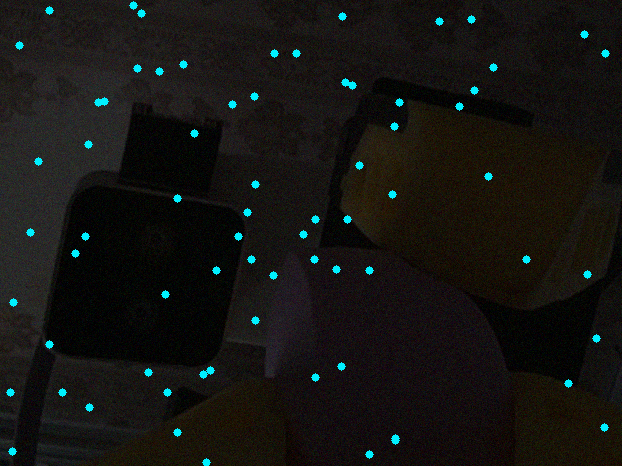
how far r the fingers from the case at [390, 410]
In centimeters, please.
1.6 centimetres
